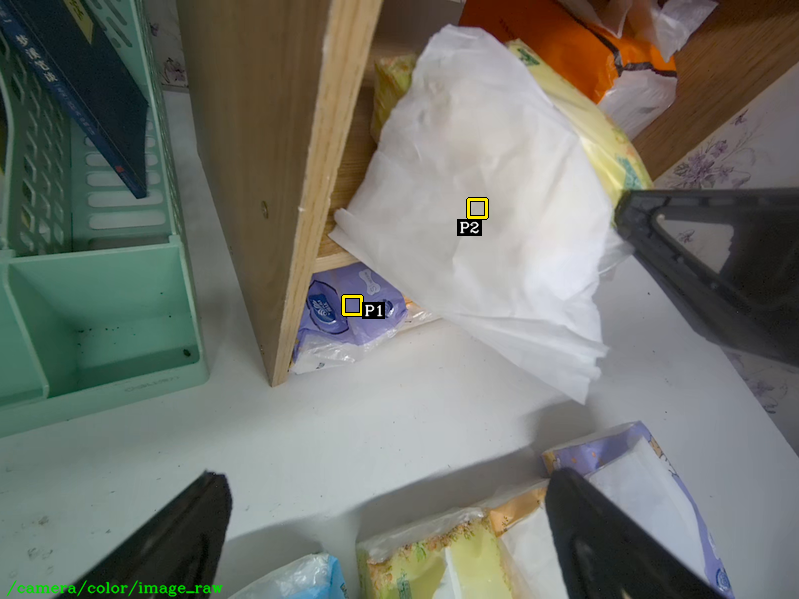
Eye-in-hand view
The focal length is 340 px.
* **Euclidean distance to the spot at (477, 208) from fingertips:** 92 mm.
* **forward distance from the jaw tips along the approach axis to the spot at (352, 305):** 166 mm.
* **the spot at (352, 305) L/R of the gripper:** Left.
